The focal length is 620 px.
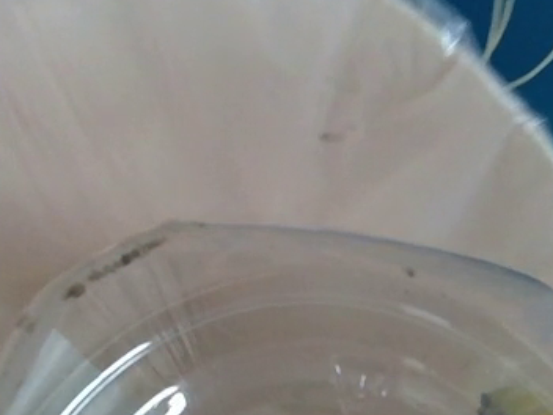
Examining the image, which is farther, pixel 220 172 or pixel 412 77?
pixel 220 172

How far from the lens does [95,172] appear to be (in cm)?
22.5

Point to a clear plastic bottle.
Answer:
(311,407)

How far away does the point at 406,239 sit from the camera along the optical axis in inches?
6.95

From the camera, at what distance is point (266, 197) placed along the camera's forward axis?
0.696 ft

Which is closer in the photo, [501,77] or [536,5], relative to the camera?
[536,5]

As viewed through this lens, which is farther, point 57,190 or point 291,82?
point 57,190

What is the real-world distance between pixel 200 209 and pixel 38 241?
0.09m

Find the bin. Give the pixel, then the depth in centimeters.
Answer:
(170, 62), 17.2 centimeters

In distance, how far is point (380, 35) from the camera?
141 mm

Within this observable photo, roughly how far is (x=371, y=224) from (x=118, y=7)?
0.307ft

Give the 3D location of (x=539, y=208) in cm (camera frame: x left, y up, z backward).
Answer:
(-5.8, 0.0, -13.6)

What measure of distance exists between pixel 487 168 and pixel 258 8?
0.07 m

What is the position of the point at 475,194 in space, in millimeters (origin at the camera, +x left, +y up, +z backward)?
(-48, 3, -149)

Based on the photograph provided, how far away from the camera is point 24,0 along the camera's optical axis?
0.15 metres

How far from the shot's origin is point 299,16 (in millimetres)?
147

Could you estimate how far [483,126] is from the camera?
0.14m

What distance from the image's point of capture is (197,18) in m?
0.16
